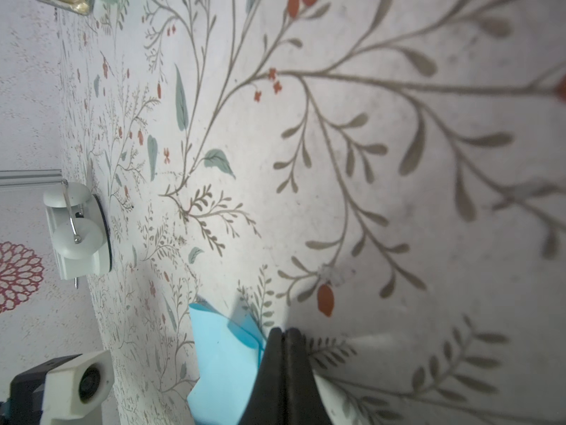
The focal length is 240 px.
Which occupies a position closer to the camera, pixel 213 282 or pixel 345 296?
pixel 345 296

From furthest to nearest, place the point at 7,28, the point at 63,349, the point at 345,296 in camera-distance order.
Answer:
the point at 63,349 → the point at 7,28 → the point at 345,296

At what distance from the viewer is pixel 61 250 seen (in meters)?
0.295

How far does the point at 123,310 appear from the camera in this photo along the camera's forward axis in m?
0.347

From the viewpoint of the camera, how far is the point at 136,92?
0.582 ft

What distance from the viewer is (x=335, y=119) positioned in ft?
0.228

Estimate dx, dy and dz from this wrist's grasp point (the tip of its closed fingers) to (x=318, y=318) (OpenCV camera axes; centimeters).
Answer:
(1.2, -1.2, -0.9)

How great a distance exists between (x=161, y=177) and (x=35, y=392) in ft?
0.491

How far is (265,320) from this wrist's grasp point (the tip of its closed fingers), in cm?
1.7

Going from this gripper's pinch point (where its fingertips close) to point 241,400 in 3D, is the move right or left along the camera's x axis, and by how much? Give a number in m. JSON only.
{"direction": "left", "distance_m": 0.024}

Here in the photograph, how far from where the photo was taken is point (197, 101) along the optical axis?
0.120 meters

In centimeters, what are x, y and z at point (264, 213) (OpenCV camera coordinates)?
(-0.8, 0.0, 9.8)

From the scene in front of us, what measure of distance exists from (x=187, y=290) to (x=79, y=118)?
1.166ft

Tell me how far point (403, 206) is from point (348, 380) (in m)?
0.060

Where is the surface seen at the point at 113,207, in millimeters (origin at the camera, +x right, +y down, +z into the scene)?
(-208, -7, 294)

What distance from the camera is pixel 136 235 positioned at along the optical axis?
0.241 metres

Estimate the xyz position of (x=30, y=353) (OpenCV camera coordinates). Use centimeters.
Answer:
(-60.8, 31.8, 58.8)

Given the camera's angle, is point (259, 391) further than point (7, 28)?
No

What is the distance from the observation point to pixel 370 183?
65 millimetres

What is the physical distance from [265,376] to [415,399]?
42mm

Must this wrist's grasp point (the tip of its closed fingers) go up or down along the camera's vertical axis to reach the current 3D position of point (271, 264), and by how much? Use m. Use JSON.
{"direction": "up", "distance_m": 0.028}

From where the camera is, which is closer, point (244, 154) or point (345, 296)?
point (345, 296)

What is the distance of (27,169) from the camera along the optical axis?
663mm

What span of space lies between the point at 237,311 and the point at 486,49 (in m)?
0.129

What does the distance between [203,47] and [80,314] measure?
826mm

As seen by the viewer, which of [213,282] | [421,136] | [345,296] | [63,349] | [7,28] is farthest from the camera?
[63,349]

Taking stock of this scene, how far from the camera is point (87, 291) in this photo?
2.254 ft
